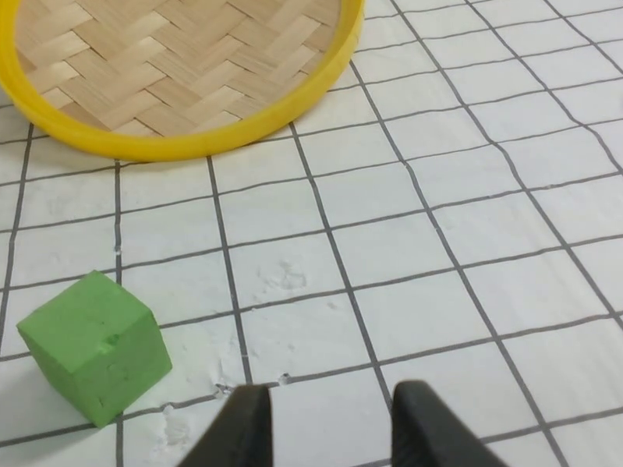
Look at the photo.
<question>I want to know how far the green cube is from the camera.</question>
<answer>The camera is separated from the green cube by 222 millimeters.</answer>
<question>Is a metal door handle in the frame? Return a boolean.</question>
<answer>False</answer>
